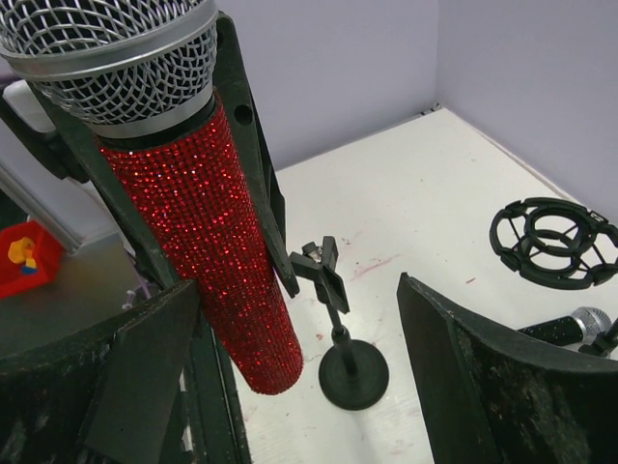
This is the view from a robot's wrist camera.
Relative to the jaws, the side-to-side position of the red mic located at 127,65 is 3.5 cm to the left.
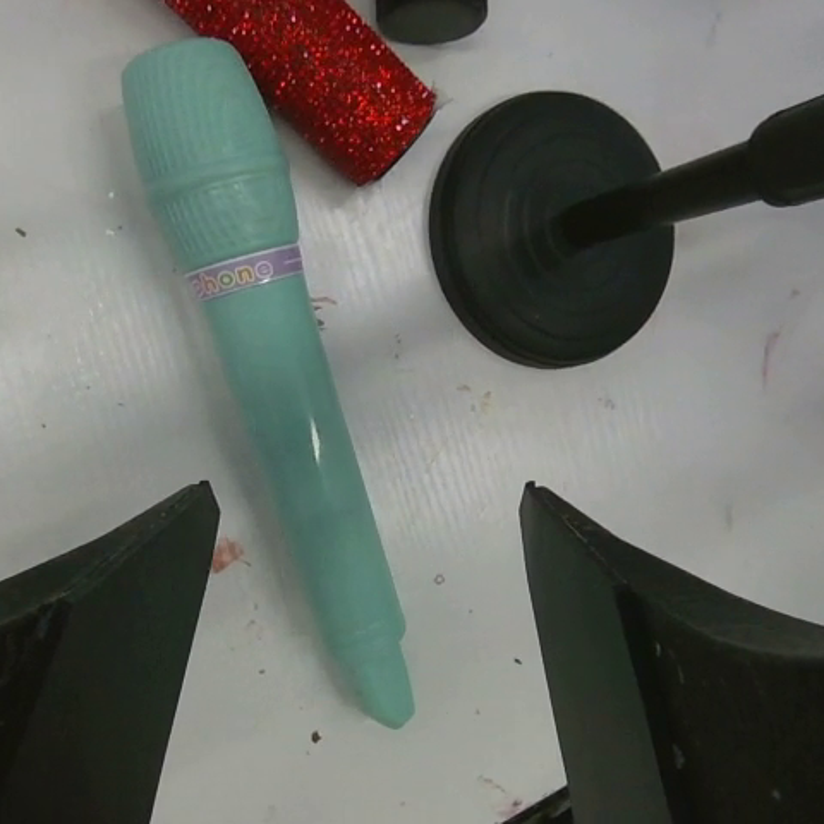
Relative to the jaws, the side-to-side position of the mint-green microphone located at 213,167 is 4.5 cm to the left.
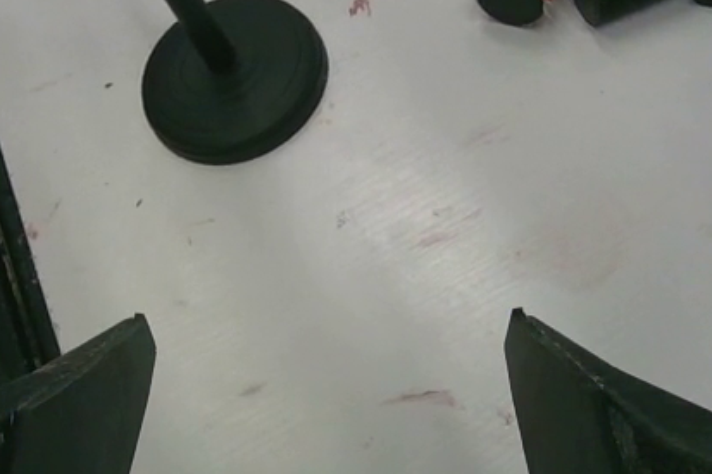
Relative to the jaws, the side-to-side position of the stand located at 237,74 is 5.7 cm to the left.
